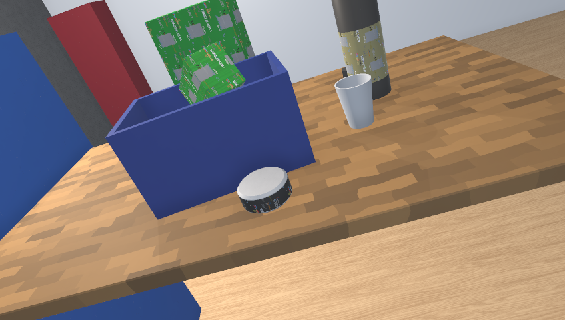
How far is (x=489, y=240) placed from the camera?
1374mm

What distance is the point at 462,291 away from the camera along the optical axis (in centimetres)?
122.8

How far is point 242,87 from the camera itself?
528mm

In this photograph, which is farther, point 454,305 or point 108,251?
point 454,305

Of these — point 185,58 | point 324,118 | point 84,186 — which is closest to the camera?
point 185,58

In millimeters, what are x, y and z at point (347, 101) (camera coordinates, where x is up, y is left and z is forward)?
(108, -121, 631)

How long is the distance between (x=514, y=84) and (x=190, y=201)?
624 mm

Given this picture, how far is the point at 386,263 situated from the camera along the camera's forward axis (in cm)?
143.1

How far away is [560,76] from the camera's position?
7.437 ft

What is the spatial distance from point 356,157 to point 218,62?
0.287 metres

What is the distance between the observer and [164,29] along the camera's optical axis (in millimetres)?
715

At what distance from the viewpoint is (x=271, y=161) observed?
590mm

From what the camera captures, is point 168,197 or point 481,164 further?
point 168,197

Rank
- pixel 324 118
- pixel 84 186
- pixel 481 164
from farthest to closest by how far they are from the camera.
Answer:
pixel 84 186 > pixel 324 118 > pixel 481 164

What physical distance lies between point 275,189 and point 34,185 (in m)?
0.706

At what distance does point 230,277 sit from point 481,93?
1.370m

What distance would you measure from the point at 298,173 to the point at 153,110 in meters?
0.341

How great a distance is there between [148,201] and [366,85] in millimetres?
434

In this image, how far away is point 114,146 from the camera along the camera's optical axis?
532 mm

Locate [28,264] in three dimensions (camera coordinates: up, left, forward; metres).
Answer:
(-0.188, 0.458, 0.612)

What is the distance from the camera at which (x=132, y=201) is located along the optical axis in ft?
2.289

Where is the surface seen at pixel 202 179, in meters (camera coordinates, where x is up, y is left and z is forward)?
(-0.033, 0.138, 0.583)

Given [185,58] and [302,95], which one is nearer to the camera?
[185,58]
